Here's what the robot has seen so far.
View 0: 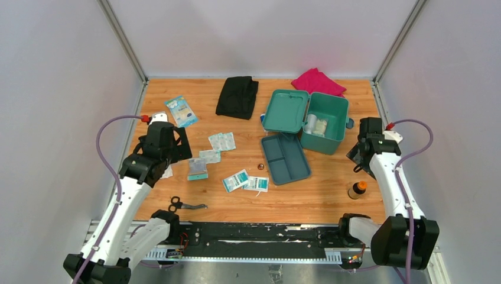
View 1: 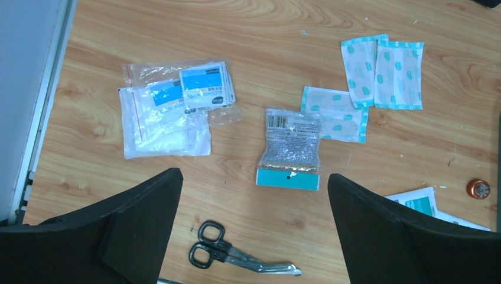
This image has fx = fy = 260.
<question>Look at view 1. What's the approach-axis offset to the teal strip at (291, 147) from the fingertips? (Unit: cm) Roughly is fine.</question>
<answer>Approximately 12 cm</answer>
